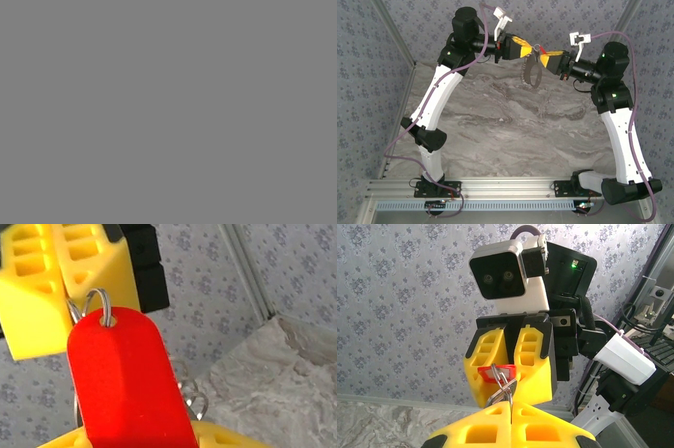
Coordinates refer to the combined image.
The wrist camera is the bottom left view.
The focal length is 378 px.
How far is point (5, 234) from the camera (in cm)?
14.6
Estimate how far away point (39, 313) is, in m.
0.12
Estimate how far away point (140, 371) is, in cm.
8.3
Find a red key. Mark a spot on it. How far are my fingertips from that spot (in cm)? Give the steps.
Where the fingertips would meet: at (149, 444), depth ≈ 9.3 cm
Red key: at (129, 398), depth ≈ 8.0 cm
Ahead = object depth − fingertip depth = 8.0 − 9.3 = -1.3 cm
Right of the fingertips ≈ -0.4 cm
Down from the fingertips ≈ -1.5 cm
Distance = √(ahead² + right² + down²) = √((-1.3)² + (-0.4)² + (-1.5)²) = 2.0 cm
